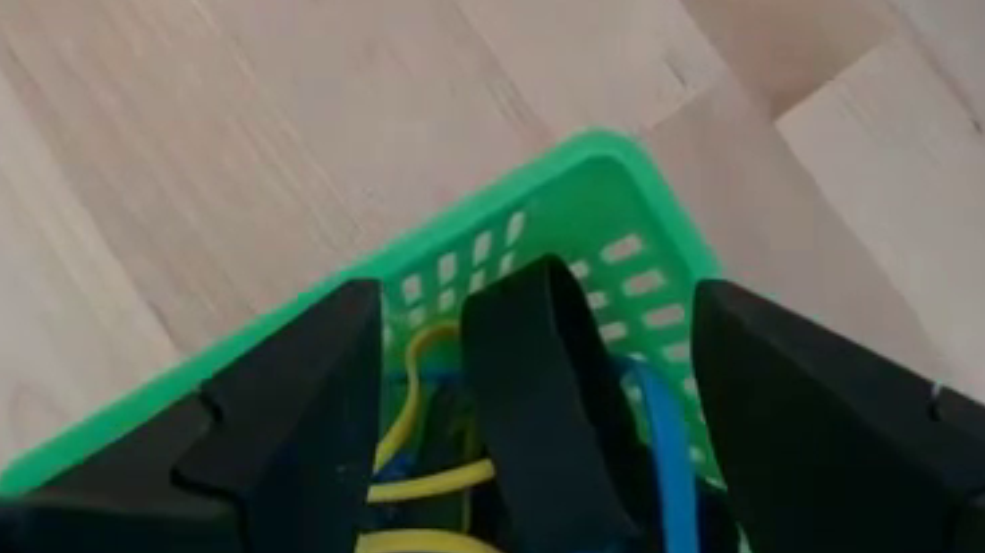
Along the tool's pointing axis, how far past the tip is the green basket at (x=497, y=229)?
3.8 cm.

